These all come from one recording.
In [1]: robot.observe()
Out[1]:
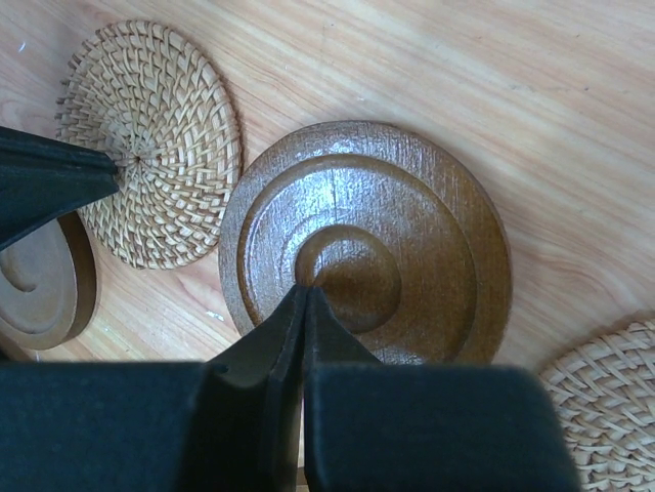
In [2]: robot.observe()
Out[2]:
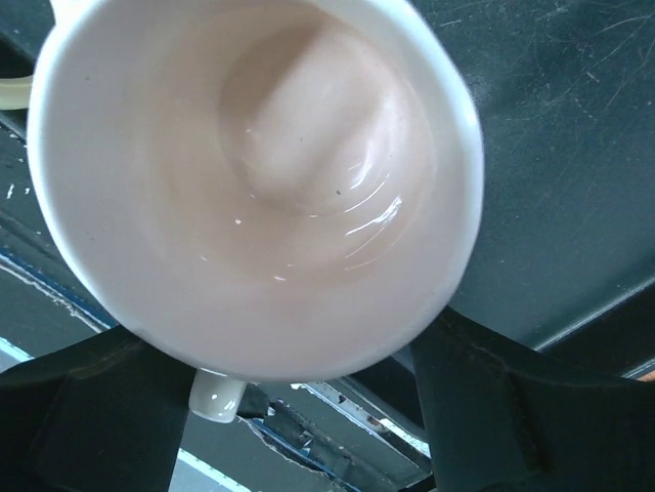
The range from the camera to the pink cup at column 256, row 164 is 5.2 inches.
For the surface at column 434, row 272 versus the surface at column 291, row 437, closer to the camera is the surface at column 434, row 272.
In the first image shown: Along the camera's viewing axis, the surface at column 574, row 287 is 4.8 inches out.
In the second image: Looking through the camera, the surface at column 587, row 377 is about 2.7 inches away.
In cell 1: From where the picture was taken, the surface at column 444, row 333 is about 5.2 inches away.
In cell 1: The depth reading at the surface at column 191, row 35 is 6.1 inches.
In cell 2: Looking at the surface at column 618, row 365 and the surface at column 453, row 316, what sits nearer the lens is the surface at column 453, row 316.
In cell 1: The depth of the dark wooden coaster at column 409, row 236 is 5.1 inches.
